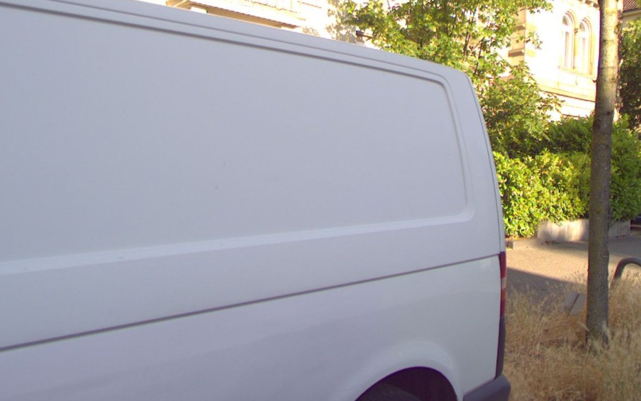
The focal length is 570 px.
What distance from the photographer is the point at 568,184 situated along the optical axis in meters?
11.5

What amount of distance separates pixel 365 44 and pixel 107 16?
0.85 metres

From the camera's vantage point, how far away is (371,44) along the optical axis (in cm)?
214

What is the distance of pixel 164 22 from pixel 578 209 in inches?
460

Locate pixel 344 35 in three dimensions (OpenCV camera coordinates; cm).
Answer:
(9, -57, 205)

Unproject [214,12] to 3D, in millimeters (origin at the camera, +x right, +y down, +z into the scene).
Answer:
(-293, -506, 1610)

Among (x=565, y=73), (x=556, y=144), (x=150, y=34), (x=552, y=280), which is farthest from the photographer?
(x=565, y=73)

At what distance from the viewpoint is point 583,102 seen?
2278cm

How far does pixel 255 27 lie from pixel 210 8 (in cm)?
23

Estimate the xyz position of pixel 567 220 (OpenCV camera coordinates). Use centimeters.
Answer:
(524, 39, 1178)

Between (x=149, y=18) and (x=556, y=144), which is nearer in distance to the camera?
(x=149, y=18)

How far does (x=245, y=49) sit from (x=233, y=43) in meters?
0.08

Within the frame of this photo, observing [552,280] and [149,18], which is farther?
[552,280]

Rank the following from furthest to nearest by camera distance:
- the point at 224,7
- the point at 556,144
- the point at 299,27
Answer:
the point at 556,144 > the point at 299,27 > the point at 224,7

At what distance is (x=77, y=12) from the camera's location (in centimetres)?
140

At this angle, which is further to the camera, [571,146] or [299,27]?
[571,146]

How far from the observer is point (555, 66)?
21.5m

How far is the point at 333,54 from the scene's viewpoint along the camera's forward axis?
1.91 meters

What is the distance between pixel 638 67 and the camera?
82.0 ft

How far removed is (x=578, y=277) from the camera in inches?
311

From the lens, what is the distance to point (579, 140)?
43.7ft

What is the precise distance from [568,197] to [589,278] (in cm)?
426

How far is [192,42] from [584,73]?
80.0 ft
